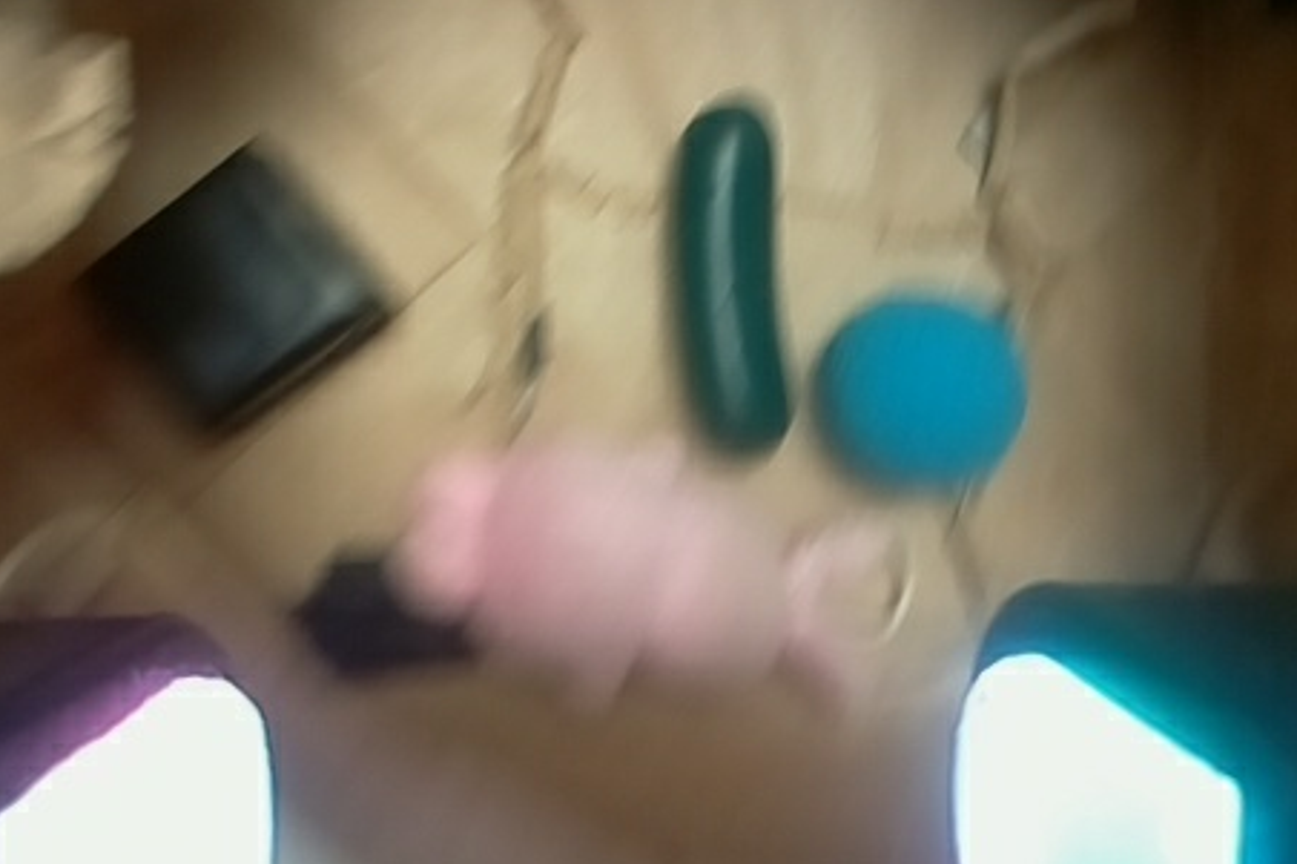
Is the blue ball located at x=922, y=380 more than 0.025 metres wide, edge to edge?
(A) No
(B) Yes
B
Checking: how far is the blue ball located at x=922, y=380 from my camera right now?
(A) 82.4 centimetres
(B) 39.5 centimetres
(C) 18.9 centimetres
C
